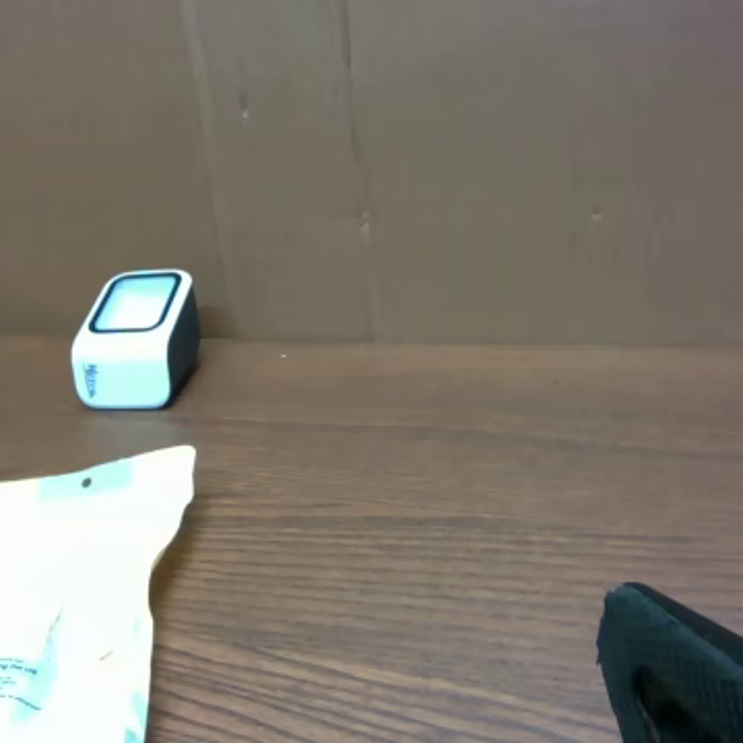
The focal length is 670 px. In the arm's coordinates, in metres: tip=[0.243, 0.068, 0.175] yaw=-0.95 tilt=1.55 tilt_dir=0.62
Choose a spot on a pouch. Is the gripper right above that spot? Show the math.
Pouch: pixel (52, 599)
Spot straight below the gripper: below the picture
Offset right in the picture ~ -0.139 m
Offset up in the picture ~ 0.184 m
Picture right, in the arm's axes = (cos(yaw), sin(yaw)) = (cos(-0.95), sin(-0.95)) = (0.582, -0.813)
Picture up, in the arm's axes = (-sin(yaw), cos(yaw)) = (0.813, 0.582)
Move = offset right * picture right + offset up * picture up = -0.139 * (0.582, -0.813) + 0.184 * (0.813, 0.582) = (0.069, 0.220) m
Target = tip + move = (0.243, 0.068) + (0.069, 0.220) = (0.312, 0.288) m
Distance to move = sqrt(0.069**2 + 0.220**2) = 0.231 m
Lined up (within 0.02 m)? 0.231 >= 0.02, so no
